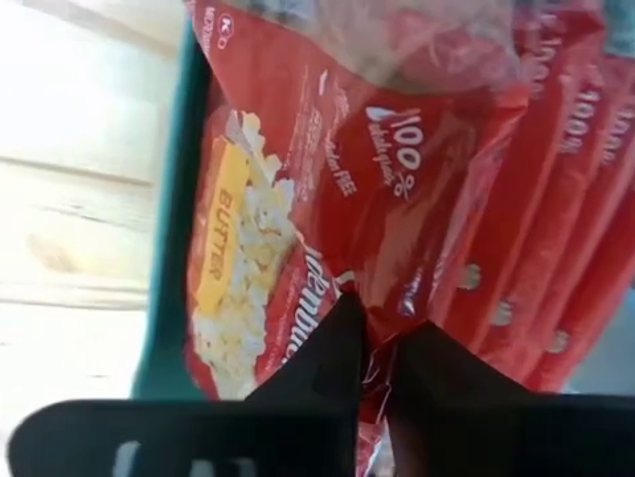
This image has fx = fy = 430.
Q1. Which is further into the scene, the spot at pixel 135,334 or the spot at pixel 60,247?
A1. spot at pixel 135,334

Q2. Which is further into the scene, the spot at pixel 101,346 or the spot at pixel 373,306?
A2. spot at pixel 101,346

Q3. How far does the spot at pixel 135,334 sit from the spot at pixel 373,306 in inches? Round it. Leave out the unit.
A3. 7

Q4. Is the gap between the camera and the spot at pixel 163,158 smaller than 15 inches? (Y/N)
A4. Y

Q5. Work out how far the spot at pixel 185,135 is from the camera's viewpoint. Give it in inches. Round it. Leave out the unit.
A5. 7

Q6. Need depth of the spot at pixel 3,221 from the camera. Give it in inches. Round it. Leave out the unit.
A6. 7

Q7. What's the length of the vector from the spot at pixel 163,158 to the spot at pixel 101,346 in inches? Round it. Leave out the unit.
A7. 4

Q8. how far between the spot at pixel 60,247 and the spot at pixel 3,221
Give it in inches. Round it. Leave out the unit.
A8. 1

